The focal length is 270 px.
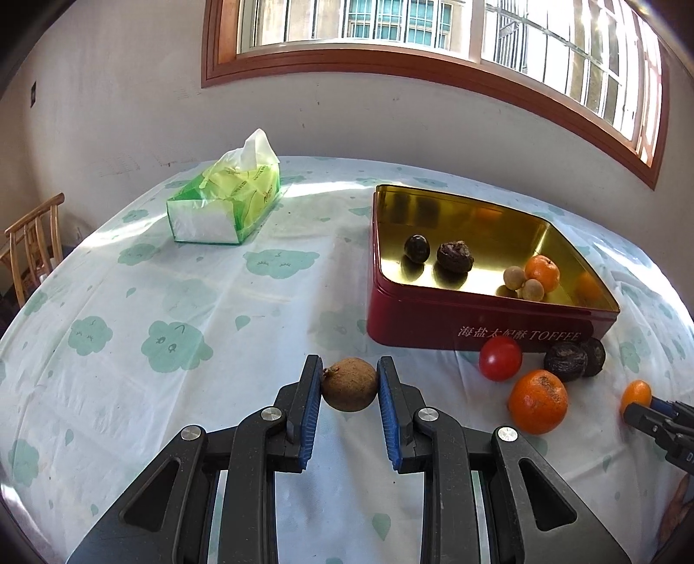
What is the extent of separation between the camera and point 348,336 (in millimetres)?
179

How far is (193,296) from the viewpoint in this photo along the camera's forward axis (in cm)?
19.7

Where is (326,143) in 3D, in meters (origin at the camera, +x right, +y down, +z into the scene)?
(-0.058, -0.395, 0.624)

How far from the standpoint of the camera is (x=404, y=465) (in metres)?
0.07

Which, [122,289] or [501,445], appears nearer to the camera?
[501,445]

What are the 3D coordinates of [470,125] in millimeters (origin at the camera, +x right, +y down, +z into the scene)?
(305, -420, 519)

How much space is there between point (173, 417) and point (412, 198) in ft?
0.98

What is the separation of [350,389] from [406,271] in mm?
156

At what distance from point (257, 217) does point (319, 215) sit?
2.91 inches

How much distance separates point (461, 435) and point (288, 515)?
0.09 metres

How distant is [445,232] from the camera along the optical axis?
0.30 metres

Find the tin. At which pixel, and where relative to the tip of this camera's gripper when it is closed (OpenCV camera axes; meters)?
[433, 329], offset (0.054, -0.012, 0.031)

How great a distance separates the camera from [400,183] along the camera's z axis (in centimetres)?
43.1

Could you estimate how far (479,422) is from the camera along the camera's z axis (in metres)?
0.13

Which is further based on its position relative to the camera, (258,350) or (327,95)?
(327,95)

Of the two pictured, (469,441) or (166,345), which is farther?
(166,345)

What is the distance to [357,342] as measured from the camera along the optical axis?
0.18 m

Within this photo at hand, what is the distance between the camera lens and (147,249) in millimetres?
246
